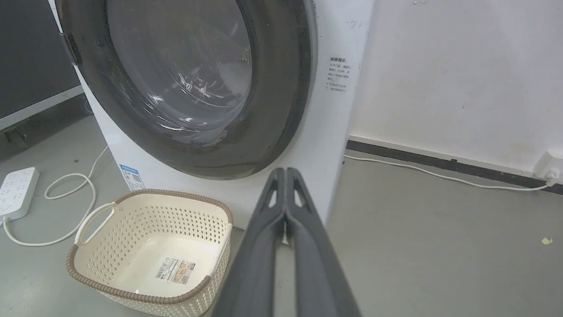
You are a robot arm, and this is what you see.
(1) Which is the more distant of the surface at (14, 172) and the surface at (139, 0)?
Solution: surface at (14, 172)
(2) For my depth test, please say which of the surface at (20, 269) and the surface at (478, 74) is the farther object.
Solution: surface at (478, 74)
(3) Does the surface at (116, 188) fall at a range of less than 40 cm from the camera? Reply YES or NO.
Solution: NO
